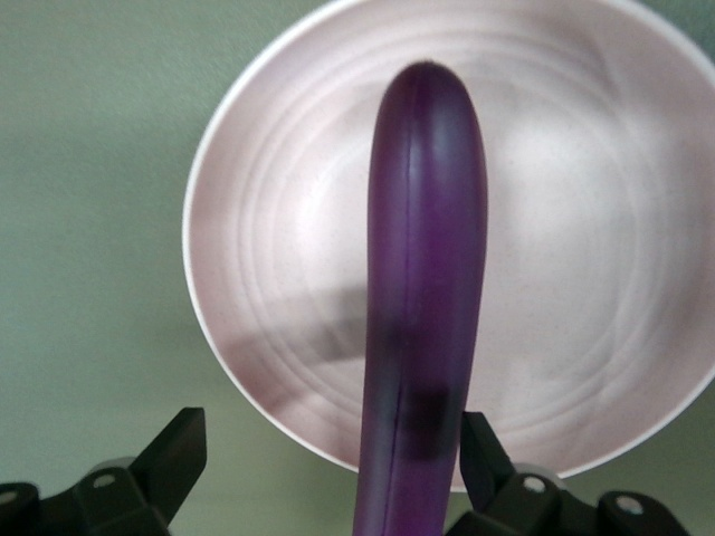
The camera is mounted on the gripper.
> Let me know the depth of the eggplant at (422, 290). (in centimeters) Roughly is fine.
12 cm
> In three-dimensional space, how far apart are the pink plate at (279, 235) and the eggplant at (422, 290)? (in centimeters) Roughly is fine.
8 cm
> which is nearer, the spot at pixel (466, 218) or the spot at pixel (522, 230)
the spot at pixel (466, 218)
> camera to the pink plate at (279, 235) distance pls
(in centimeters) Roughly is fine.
17 cm
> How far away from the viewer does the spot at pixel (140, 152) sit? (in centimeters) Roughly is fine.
18 cm
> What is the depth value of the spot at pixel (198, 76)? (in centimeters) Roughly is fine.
16 cm
